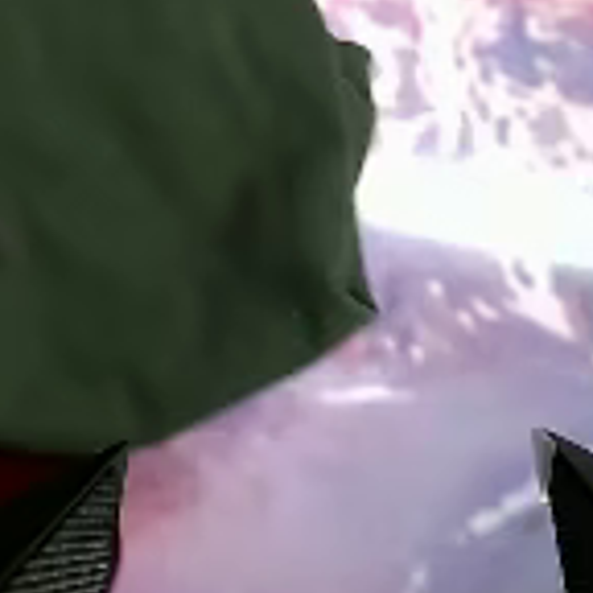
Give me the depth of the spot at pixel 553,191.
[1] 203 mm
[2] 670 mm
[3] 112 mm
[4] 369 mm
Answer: [4] 369 mm
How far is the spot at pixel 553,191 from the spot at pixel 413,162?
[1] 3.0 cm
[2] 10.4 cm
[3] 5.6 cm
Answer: [3] 5.6 cm
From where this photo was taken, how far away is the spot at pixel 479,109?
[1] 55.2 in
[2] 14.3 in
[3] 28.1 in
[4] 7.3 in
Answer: [2] 14.3 in
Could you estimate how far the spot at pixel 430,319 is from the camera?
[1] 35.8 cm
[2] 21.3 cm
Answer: [1] 35.8 cm
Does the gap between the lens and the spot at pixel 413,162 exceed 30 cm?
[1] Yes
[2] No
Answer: [1] Yes
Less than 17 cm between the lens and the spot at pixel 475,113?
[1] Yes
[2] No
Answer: [2] No
